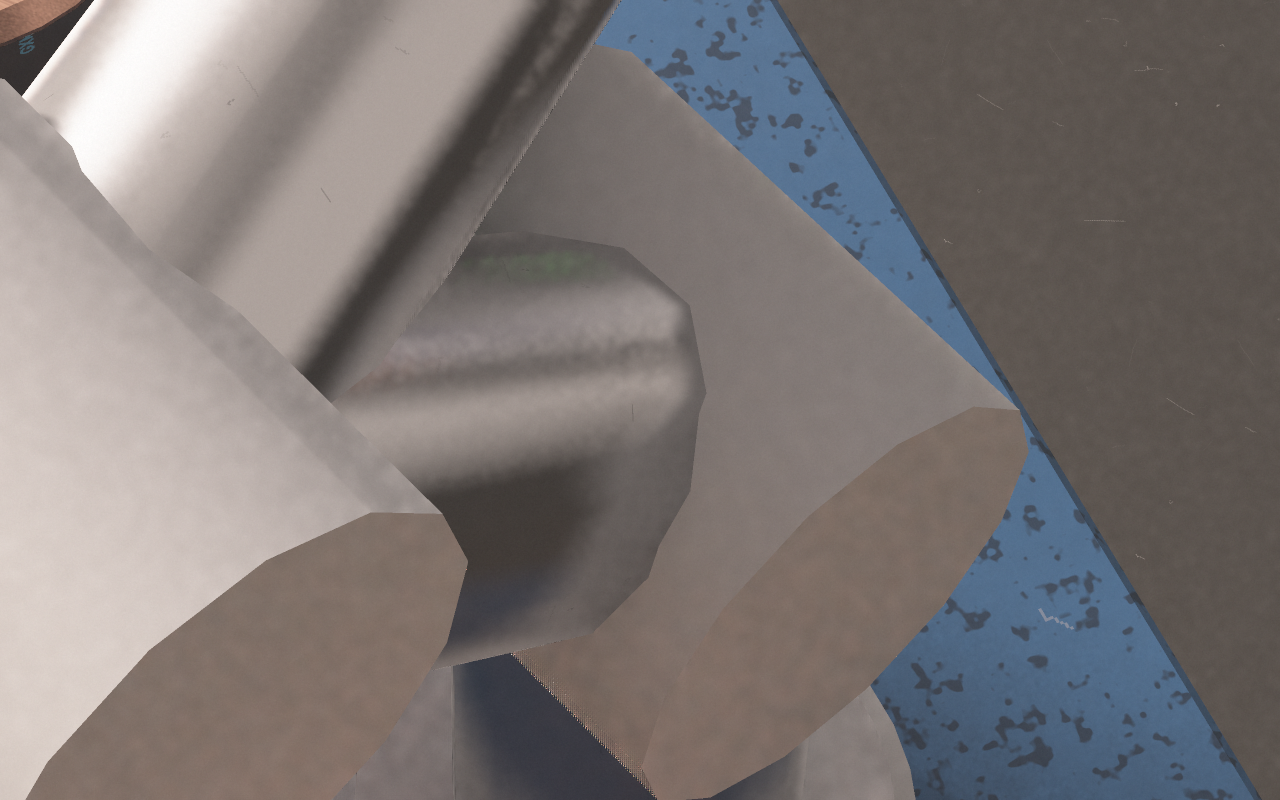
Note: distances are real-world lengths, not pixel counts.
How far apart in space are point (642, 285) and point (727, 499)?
1.26 inches

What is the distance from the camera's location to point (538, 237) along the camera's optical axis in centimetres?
67.8

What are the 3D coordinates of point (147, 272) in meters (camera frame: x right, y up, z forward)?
(-0.057, 0.015, 0.576)

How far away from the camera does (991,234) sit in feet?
6.51

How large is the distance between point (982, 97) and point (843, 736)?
1210 millimetres

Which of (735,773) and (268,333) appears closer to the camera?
(268,333)

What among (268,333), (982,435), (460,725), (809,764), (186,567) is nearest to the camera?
(186,567)

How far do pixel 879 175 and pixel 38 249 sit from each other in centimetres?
37.4

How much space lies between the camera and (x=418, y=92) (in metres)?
0.62

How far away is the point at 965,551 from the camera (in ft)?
2.35

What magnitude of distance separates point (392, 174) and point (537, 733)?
0.496 ft

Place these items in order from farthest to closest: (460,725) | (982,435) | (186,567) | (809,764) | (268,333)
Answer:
1. (809,764)
2. (460,725)
3. (982,435)
4. (268,333)
5. (186,567)

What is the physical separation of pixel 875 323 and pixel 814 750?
0.517 ft

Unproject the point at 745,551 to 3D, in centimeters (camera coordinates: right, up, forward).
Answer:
(1.4, -2.0, 66.2)

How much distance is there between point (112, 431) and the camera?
0.55m

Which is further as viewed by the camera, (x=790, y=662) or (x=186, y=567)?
(x=790, y=662)

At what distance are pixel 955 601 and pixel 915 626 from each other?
6.12 inches

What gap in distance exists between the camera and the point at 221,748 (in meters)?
0.57

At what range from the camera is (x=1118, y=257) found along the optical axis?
1981mm

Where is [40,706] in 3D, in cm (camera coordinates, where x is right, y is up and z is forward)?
(-6.5, -3.3, 54.3)

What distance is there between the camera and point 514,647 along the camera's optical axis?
0.66 metres

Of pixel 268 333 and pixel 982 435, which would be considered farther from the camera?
pixel 982 435

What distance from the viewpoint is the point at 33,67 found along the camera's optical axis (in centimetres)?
90.8
